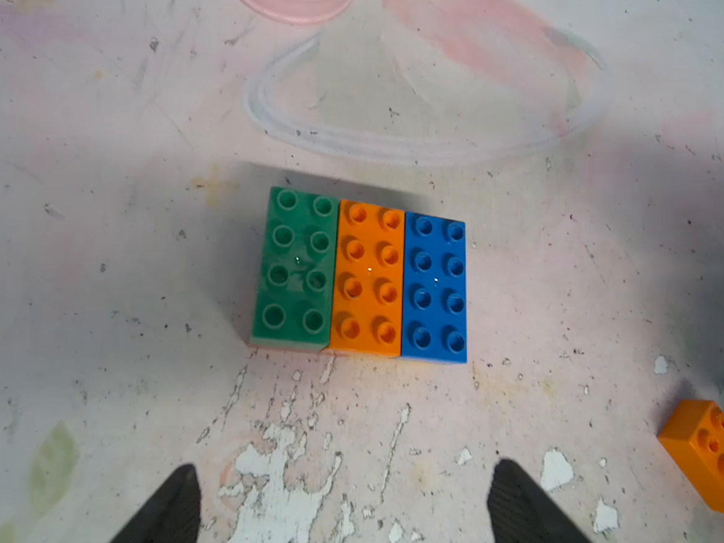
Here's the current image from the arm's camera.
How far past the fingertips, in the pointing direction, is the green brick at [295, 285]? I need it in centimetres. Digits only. 8.6
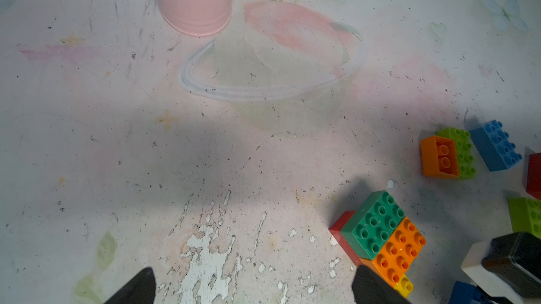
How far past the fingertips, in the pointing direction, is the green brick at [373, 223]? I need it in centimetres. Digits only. 9.1
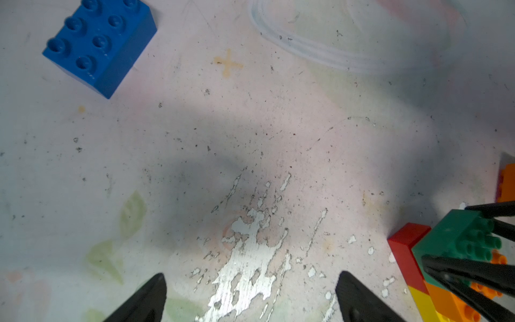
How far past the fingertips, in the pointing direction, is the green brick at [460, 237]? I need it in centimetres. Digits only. 4.2
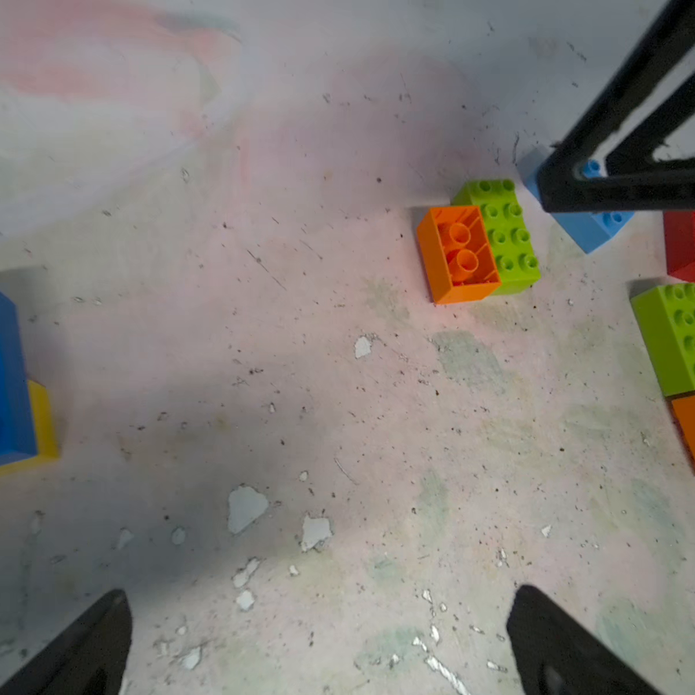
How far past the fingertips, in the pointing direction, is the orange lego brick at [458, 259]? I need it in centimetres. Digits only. 16.3
